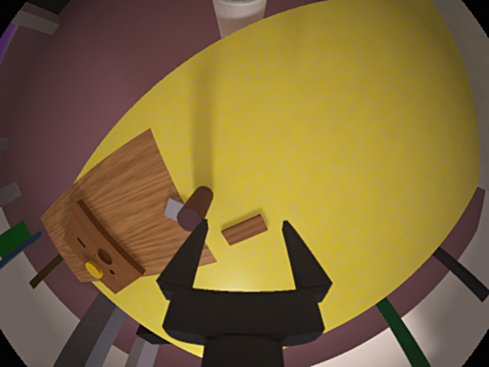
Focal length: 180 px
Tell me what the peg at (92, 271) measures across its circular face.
0.052 m
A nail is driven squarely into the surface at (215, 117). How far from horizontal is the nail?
90°
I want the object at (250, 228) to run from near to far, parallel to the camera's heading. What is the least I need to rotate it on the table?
67°
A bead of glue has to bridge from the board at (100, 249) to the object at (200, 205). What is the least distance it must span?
0.213 m
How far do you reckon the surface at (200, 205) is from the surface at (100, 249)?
0.324 m
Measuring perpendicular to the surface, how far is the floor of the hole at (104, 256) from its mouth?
0.014 m
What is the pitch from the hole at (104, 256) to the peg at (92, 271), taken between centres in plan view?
0.087 m
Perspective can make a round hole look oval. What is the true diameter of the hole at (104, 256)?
0.046 m
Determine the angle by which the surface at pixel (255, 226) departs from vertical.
90°
